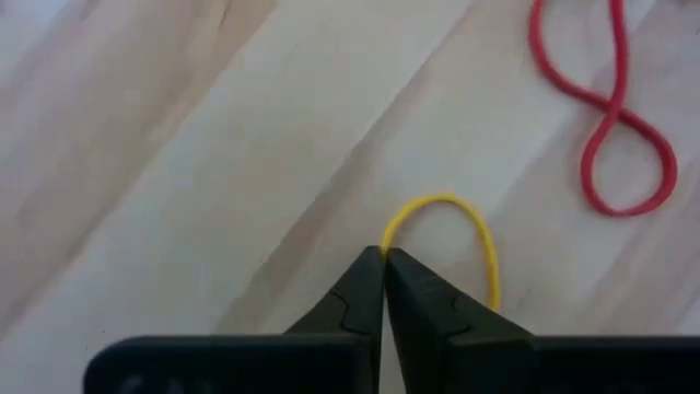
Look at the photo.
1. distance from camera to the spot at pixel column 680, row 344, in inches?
1.4
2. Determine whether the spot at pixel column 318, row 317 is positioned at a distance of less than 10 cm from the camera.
yep
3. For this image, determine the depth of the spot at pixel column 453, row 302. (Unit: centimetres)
6.9
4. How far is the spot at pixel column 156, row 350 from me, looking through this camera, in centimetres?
3.4
